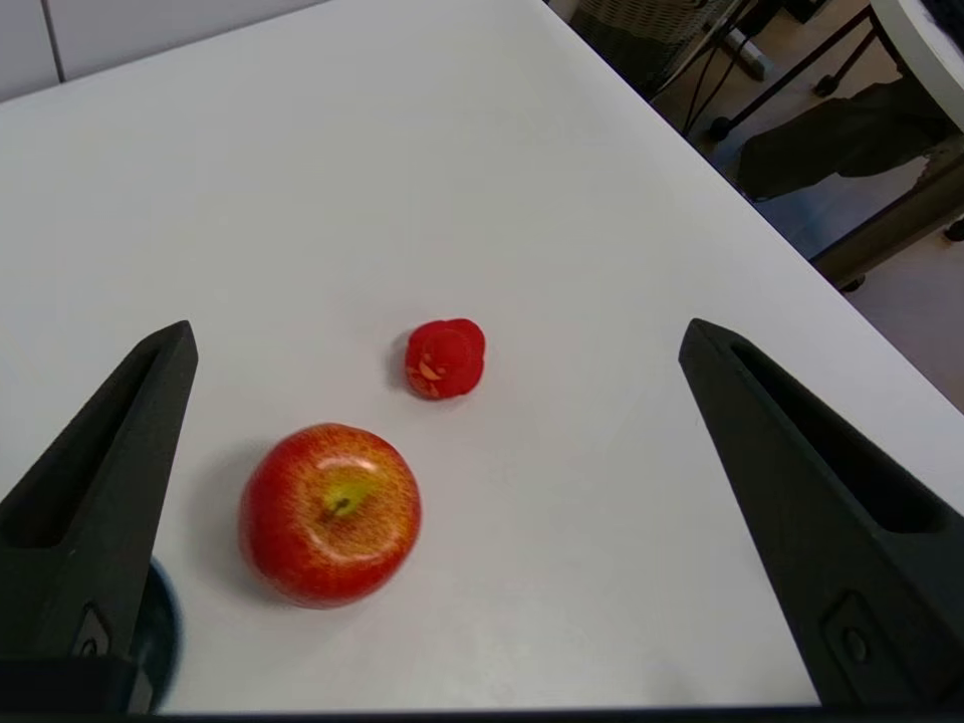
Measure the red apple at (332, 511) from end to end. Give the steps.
Real span ≈ 7.9 cm
Edge pixels: (272, 586), (388, 443)
Span in the image = √((388 - 272)² + (586 - 443)²) = 184 px
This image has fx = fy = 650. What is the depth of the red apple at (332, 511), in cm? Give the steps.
Distance from the camera = focal length · real span / span in the image = 650 · 7.9 / 184 = 27.9 cm
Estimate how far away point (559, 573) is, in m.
0.353
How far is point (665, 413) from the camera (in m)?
0.420
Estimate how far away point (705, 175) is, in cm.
54.3
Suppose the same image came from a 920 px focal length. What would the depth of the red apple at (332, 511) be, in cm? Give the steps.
Distance from the camera = focal length · real span / span in the image = 920 · 7.9 / 184 = 39.5 cm
